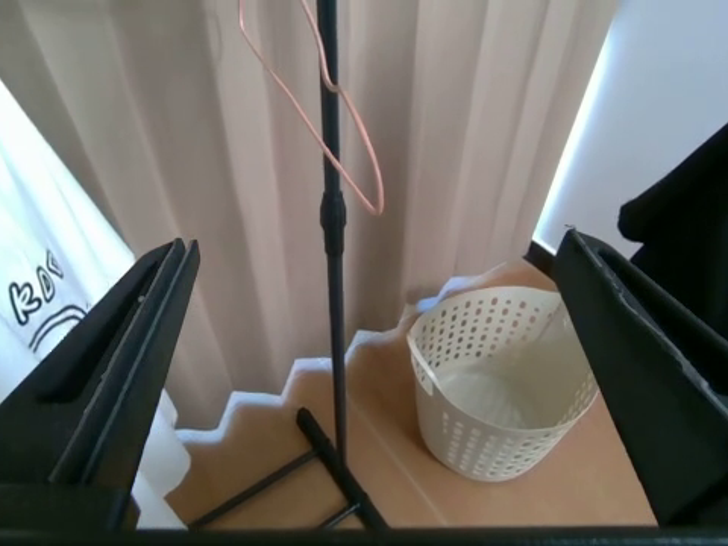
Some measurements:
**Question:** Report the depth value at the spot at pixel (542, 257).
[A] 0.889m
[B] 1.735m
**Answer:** [B] 1.735m

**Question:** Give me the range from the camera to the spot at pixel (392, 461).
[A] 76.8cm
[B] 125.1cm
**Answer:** [B] 125.1cm

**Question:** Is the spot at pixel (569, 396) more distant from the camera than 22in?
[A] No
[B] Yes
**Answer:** [B] Yes

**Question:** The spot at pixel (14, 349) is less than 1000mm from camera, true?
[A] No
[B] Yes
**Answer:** [B] Yes

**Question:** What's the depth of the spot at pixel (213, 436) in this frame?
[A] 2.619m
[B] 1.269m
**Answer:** [B] 1.269m

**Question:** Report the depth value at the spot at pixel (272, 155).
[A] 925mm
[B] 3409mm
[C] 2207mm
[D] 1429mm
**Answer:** [A] 925mm

